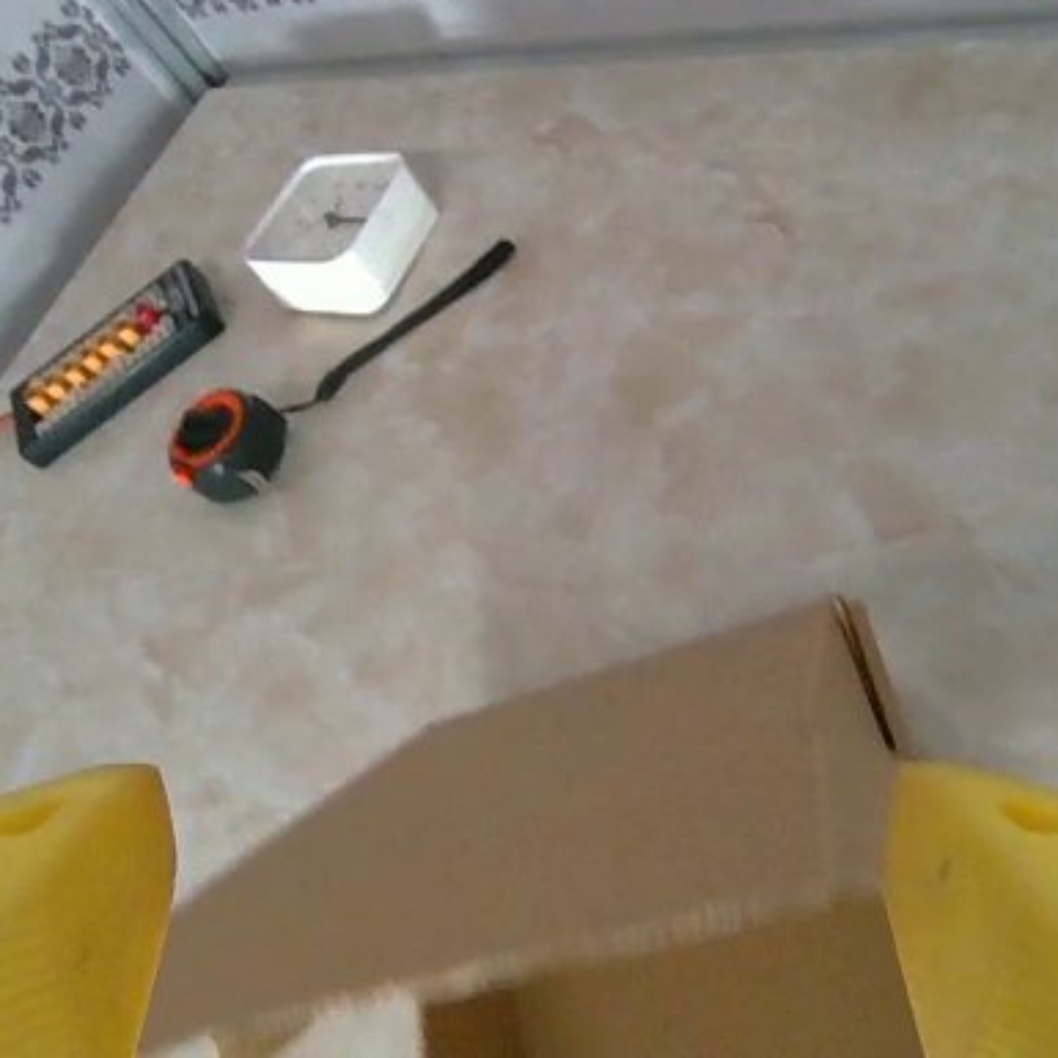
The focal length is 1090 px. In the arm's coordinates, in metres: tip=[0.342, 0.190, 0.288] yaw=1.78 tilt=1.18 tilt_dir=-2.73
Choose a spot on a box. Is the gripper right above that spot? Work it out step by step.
Box: pixel (622, 864)
Where the gripper would land: below the image
Offset right in the image ≈ -0.027 m
Offset up in the image ≈ 0.023 m
Image right, in the arm's axes = (cos(yaw), sin(yaw)) = (cos(1.78), sin(1.78)) = (-0.208, 0.978)
Image up, in the arm's axes = (-sin(yaw), cos(yaw)) = (-0.978, -0.208)
Move = offset right · image right + offset up · image up = -0.027 · (-0.208, 0.978) + 0.023 · (-0.978, -0.208) = (-0.017, -0.031) m
Target = tip + move = (0.342, 0.190) + (-0.017, -0.031) = (0.325, 0.159) m
Distance to move = √((-0.017)² + (-0.031)²) = 0.035 m
Lined up (within 0.02 m)? 0.035 ≥ 0.02, so no
